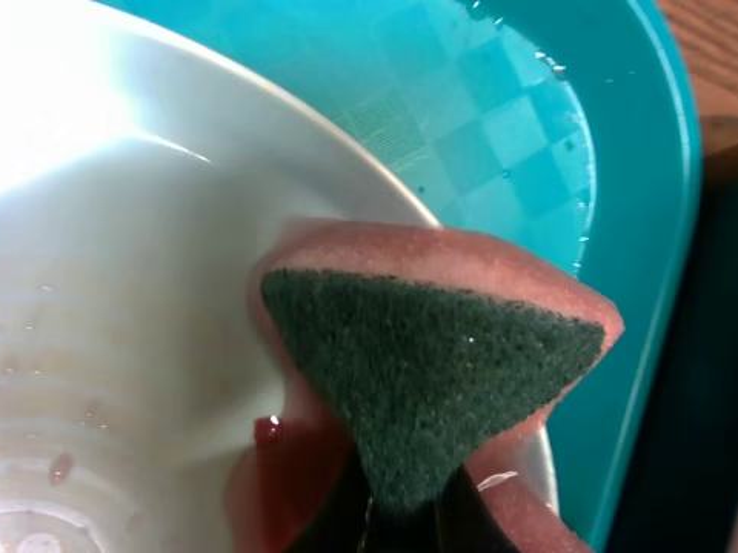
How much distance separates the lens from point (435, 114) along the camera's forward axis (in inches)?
3.96

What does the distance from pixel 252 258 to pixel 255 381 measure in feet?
0.08

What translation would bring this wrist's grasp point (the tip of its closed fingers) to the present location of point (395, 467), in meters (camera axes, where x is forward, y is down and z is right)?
(-0.023, -0.007, -0.002)

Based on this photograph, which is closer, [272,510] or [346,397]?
[346,397]

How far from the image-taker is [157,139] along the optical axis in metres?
0.09

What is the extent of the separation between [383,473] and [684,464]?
0.190ft

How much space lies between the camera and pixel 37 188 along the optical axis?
85mm

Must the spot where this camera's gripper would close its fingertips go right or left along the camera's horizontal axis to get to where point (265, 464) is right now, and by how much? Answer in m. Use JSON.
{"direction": "left", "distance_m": 0.025}

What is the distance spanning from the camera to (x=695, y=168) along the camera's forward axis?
9.8 cm

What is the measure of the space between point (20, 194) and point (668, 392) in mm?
122

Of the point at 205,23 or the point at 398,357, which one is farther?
the point at 205,23

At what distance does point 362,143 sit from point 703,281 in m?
0.07

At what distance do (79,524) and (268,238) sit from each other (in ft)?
0.20

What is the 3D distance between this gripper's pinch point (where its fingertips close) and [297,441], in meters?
0.02

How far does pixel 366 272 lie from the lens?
0.07 m

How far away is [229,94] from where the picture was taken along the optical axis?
8.9cm

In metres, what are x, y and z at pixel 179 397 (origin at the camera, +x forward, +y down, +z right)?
(0.093, 0.022, -0.034)

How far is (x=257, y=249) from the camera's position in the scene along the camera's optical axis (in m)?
0.09

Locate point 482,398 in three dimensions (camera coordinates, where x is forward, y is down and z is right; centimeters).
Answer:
(7.0, 1.7, 1.6)

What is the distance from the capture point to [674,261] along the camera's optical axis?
0.10m

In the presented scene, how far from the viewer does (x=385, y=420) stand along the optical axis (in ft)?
0.23

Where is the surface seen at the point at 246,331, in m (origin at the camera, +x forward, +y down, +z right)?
(0.094, 0.010, -0.022)

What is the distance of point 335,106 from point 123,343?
58mm
